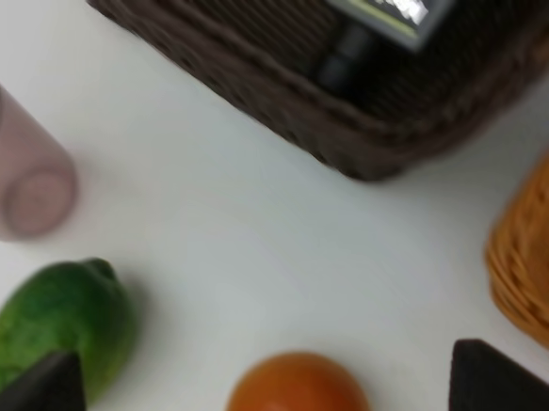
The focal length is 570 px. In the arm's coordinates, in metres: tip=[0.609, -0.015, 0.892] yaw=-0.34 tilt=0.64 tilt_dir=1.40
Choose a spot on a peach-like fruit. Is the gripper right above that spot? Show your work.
Peach-like fruit: at (298, 403)
Spot straight below the gripper: (295, 370)
Offset right in the picture ≈ 0.001 m
Offset up in the picture ≈ -0.015 m
Picture right, in the arm's axes = (cos(yaw), sin(yaw)) = (cos(-0.34), sin(-0.34)) = (0.943, -0.333)
Picture up, in the arm's axes = (-sin(yaw), cos(yaw)) = (0.333, 0.943)
Move = offset right · picture right + offset up · picture up = 0.001 · (0.943, -0.333) + (-0.015) · (0.333, 0.943) = (-0.004, -0.014) m
Target = tip + move = (0.609, -0.015) + (-0.004, -0.014) = (0.605, -0.029) m
Length of the move = √((-0.004)² + (-0.014)²) = 0.015 m
Lined up (within 0.02 m)? 0.015 < 0.02, so yes
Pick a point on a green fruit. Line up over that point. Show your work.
Green fruit: at (50, 325)
Spot straight below the gripper: (295, 370)
Offset right in the picture ≈ -0.110 m
Offset up in the picture ≈ 0.020 m
Picture right, in the arm's axes = (cos(yaw), sin(yaw)) = (cos(-0.34), sin(-0.34)) = (0.943, -0.333)
Picture up, in the arm's axes = (-sin(yaw), cos(yaw)) = (0.333, 0.943)
Move = offset right · picture right + offset up · picture up = -0.110 · (0.943, -0.333) + 0.020 · (0.333, 0.943) = (-0.097, 0.055) m
Target = tip + move = (0.609, -0.015) + (-0.097, 0.055) = (0.512, 0.040) m
Length of the move = √((-0.097)² + 0.055²) = 0.112 m
Lined up already (within 0.02 m)? 0.112 ≥ 0.02, so no
